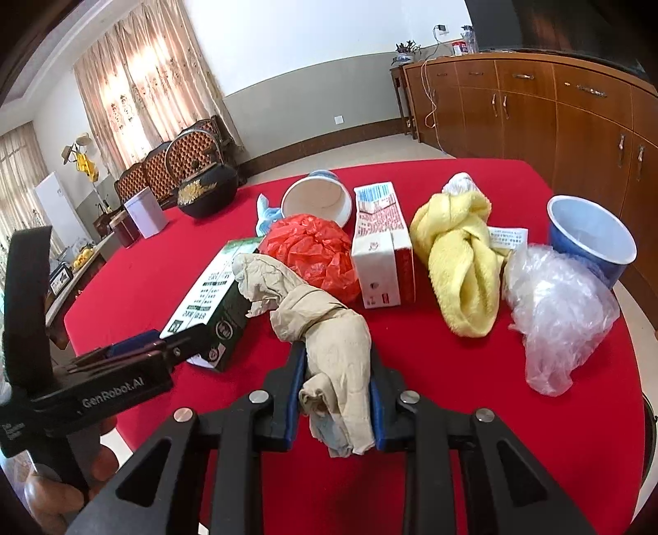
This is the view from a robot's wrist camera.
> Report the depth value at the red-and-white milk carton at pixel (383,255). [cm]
14.5 cm
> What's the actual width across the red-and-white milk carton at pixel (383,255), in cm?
3.6 cm
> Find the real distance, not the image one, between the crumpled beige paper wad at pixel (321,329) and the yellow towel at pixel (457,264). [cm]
8.6 cm
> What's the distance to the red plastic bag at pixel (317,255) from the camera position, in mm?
170 mm
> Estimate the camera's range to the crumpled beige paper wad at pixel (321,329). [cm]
10.7 cm
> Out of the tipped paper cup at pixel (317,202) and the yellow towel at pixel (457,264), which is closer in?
The yellow towel
